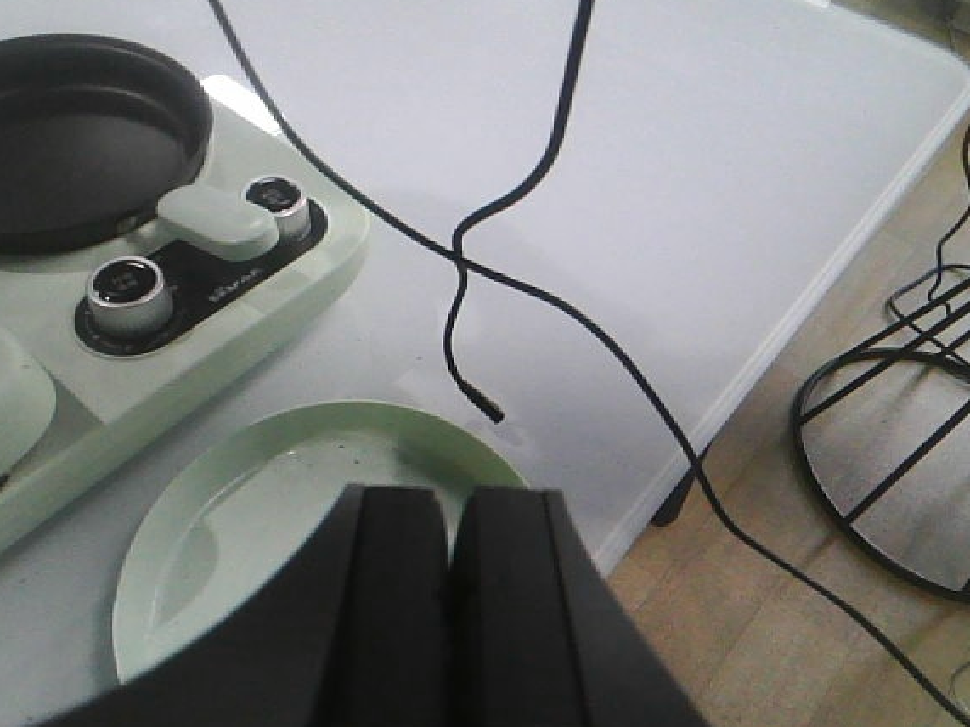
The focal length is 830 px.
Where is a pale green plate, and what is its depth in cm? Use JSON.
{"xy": [228, 522], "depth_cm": 38.1}
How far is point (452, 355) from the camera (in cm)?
46.0
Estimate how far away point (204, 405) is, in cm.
42.4
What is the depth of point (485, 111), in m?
0.600
